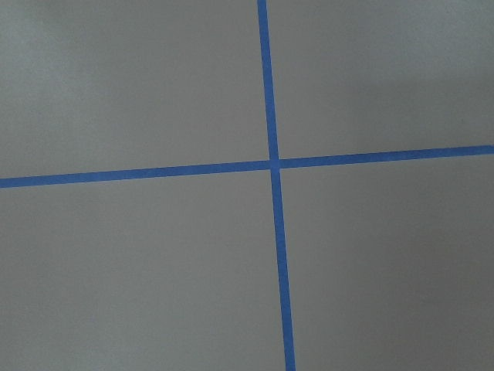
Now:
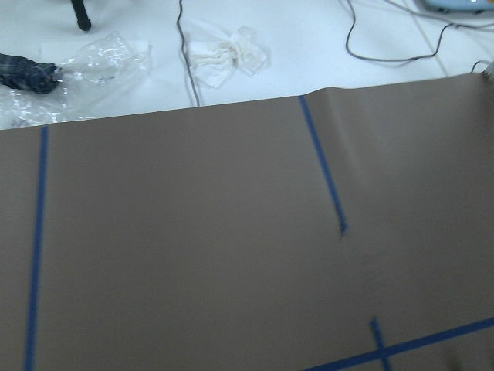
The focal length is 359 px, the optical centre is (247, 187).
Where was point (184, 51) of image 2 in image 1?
out of view
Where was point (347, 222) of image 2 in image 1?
out of view
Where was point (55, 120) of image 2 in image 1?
out of view
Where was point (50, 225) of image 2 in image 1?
out of view
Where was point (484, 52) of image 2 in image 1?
out of view
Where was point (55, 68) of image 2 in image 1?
out of view
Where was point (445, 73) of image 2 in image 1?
out of view
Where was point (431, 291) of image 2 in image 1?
out of view
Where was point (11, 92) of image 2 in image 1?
out of view
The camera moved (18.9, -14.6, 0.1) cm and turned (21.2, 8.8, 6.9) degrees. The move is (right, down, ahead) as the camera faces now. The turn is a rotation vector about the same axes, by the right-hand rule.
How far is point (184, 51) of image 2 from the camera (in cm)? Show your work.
Match in image 1: out of view, so can't triangulate
Estimated depth ~ 75.0 cm
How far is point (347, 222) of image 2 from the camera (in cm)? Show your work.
Match in image 1: out of view, so can't triangulate
Estimated depth ~ 51.2 cm
